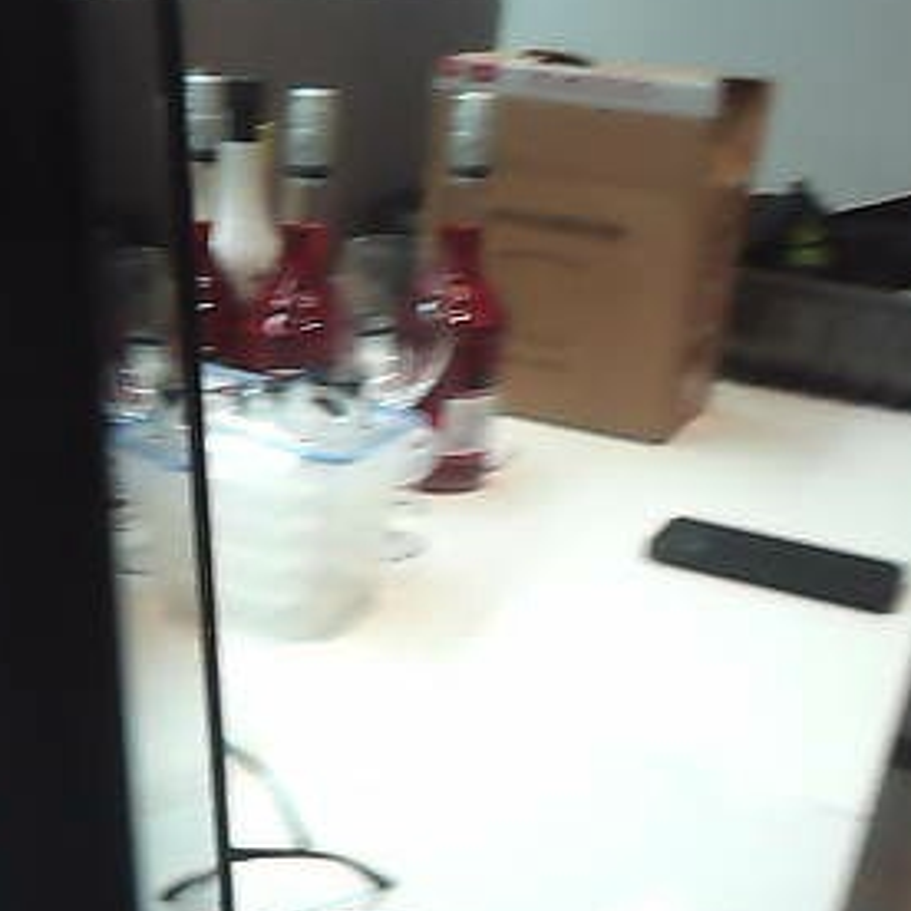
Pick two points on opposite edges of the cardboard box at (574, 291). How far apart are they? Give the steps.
Actual span ≈ 29.5 cm
Edges: (556, 420), (607, 64)
Span in the image = sqrt((607 - 556)^2 + (420 - 64)^2) = 360 px
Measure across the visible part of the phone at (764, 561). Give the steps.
Actual span ≈ 16.3 cm
Edges: (655, 538), (900, 590)
Span in the image = sqrt((900 - 655)^2 + (590 - 538)^2) = 250 px
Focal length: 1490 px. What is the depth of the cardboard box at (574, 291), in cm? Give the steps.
Distance from the camera = focal length * actual span / span in the image = 1490 * 29.5 / 360 = 122.1 cm
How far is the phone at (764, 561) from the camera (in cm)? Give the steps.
Distance from the camera = focal length * actual span / span in the image = 1490 * 16.3 / 250 = 97.1 cm
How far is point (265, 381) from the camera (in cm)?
89.7
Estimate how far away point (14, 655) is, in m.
0.068
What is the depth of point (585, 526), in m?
1.083
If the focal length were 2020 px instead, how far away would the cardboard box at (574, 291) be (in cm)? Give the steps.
Distance from the camera = focal length * actual span / span in the image = 2020 * 29.5 / 360 = 165.5 cm
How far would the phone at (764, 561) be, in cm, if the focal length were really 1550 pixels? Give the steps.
Distance from the camera = focal length * actual span / span in the image = 1550 * 16.3 / 250 = 101.1 cm
